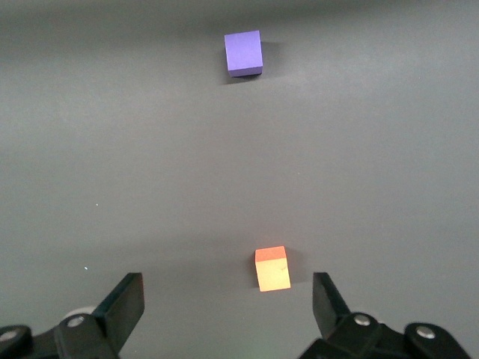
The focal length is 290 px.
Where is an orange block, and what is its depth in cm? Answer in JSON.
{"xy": [272, 268], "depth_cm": 57.7}
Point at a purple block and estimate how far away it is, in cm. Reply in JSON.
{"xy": [243, 53], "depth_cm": 51.4}
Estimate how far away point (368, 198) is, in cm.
58.9
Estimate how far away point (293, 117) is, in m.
0.570
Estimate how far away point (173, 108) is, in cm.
58.1
